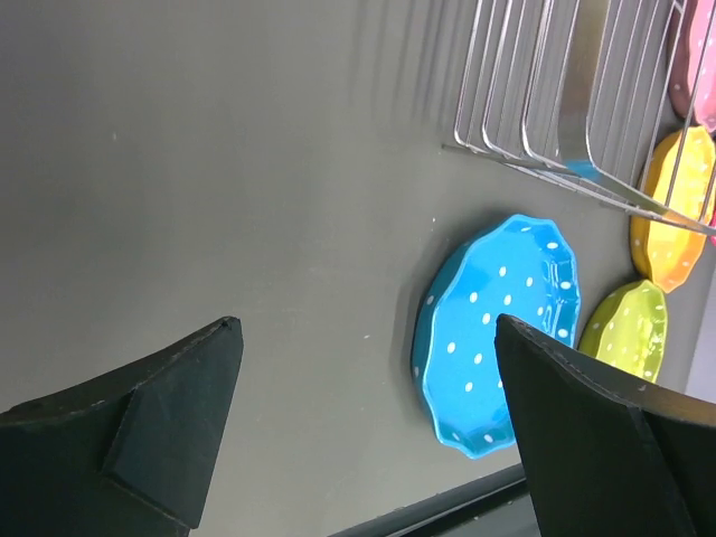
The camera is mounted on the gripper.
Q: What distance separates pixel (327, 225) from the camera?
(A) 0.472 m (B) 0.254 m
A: (B)
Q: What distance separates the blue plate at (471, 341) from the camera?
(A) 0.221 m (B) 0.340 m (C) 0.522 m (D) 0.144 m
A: (B)
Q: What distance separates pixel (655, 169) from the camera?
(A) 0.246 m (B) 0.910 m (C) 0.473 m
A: (C)
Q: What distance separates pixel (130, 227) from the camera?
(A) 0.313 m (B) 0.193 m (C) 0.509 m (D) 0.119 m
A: (B)
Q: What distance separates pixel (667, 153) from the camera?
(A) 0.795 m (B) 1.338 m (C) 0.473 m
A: (C)
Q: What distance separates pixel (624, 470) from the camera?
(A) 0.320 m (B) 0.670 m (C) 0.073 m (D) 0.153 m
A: (C)
